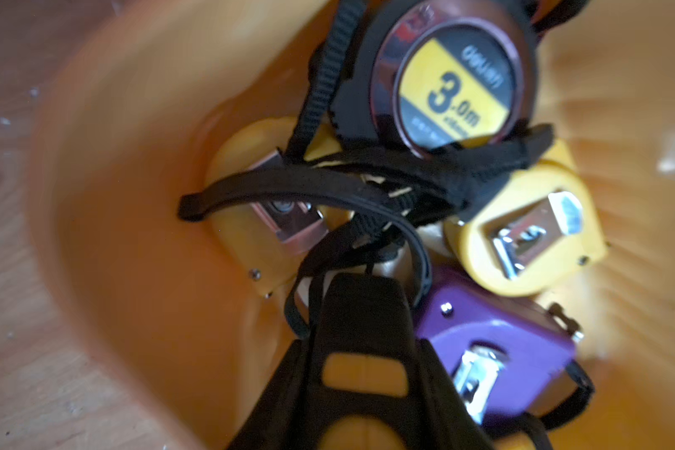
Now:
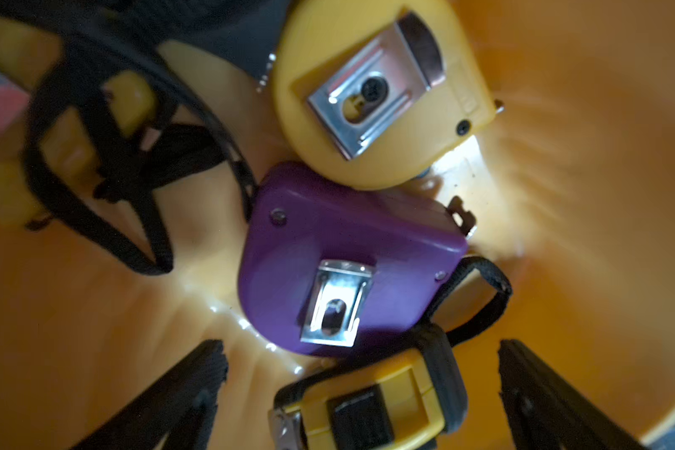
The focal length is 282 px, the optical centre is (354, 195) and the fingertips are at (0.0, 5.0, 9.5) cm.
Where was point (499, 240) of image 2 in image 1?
[584, 342]
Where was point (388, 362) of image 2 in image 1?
[504, 441]
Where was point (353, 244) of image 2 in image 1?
[495, 337]
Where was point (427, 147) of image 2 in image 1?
[556, 271]
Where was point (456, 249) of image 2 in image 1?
[570, 350]
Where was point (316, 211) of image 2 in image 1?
[472, 308]
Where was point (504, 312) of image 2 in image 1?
[587, 408]
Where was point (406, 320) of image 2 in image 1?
[521, 403]
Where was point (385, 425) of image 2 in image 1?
out of view
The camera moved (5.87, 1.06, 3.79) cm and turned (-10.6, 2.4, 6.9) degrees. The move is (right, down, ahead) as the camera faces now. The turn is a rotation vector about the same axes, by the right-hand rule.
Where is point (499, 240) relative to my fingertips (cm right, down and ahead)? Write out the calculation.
Match in image 1: (584, 342)
Lens distortion: small
With the camera's turn undone = (584, 342) rotated by (10.6, -2.4, -6.9) degrees = (563, 253)
Parallax in x = 563 - 499 = 64 px
Pixels from centre = 563 - 354 = 209 px
Depth = (focal length * move right - pixels from centre * move ahead) / parallax = (282 * 5.87 - 209 * 3.79) / 64 = (1655.34 - 792.11) / 64 = 863.23 / 64 = 13.5 cm
Right of the camera ≈ 6.9 cm
Down from the camera ≈ 2.0 cm
From the fingertips = (right, down, depth) - fingertips = (6.9, 2.0, 13.5) - (0.0, 5.0, 9.5) = (6.9, -3.0, 4.0) cm
Between the fingers? no
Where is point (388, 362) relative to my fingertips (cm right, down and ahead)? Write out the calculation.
Match in image 1: (504, 441)
Lens distortion: small
With the camera's turn undone = (504, 441) rotated by (10.6, -2.4, -6.9) degrees = (494, 342)
Parallax in x = 494 - 388 = 106 px
Pixels from centre = 494 - 354 = 140 px
Depth = (focal length * move right - pixels from centre * move ahead) / parallax = (282 * 5.87 - 140 * 3.79) / 106 = (1655.34 - 530.6) / 106 = 1124.74 / 106 = 10.6 cm
Right of the camera ≈ 1.3 cm
Down from the camera ≈ 5.8 cm
From the fingertips = (right, down, depth) - fingertips = (1.3, 5.8, 10.6) - (0.0, 5.0, 9.5) = (1.3, 0.8, 1.1) cm
Between the fingers? maybe
